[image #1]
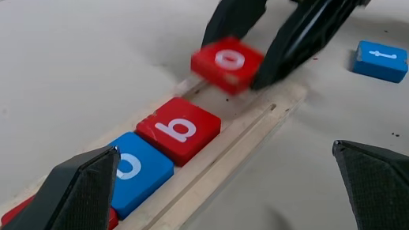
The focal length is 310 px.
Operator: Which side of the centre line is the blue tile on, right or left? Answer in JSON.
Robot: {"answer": "right"}
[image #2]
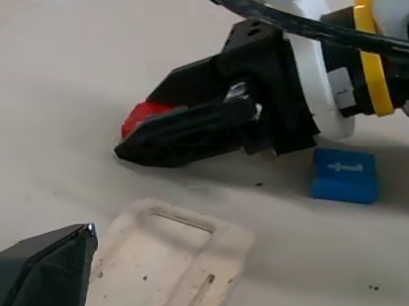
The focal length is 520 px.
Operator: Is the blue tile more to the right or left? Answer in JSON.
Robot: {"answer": "right"}
